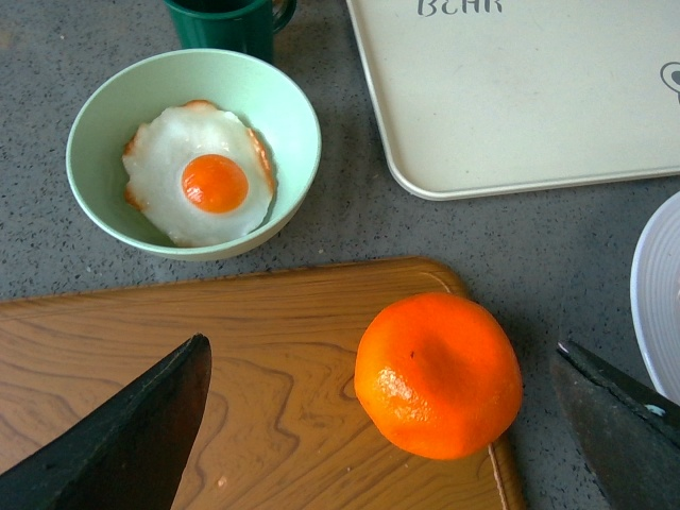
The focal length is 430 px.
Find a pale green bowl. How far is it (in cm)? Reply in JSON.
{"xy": [286, 117], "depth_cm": 25.5}
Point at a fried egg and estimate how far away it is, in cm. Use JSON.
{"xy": [203, 175], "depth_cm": 24.2}
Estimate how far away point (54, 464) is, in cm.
6.2
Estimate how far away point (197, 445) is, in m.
0.208
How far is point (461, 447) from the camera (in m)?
0.172
